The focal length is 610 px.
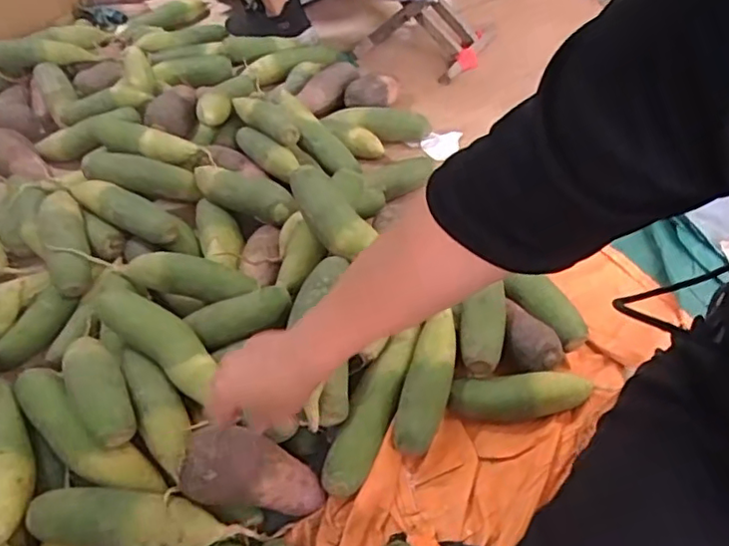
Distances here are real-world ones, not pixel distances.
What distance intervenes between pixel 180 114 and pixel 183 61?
29.3cm

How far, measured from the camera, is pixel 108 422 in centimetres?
65.5

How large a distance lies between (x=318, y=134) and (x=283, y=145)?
74mm

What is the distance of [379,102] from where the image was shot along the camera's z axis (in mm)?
1200

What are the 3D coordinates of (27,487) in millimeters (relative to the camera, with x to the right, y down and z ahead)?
(-350, 224, 666)

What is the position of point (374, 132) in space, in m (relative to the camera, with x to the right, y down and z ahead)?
(0.020, -0.264, 1.150)

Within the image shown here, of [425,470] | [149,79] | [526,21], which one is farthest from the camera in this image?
[526,21]

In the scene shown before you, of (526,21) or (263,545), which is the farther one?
(526,21)

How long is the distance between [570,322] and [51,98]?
1082mm

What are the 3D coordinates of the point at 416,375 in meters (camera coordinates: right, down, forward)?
(0.063, 0.123, 0.736)

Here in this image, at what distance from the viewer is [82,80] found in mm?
1276

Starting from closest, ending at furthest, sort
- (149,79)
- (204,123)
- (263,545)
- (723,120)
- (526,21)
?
(723,120) < (263,545) < (204,123) < (149,79) < (526,21)

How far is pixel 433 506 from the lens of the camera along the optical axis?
27.51 inches

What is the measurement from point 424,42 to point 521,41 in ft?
0.74

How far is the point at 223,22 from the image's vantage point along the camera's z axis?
1.55 meters

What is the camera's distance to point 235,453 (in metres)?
0.64

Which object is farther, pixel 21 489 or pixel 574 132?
pixel 21 489

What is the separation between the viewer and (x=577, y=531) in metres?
0.34

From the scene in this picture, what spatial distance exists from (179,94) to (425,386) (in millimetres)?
745

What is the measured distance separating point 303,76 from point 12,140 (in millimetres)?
554

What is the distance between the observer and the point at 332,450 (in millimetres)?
702

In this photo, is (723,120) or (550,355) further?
(550,355)

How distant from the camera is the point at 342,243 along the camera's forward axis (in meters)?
0.78
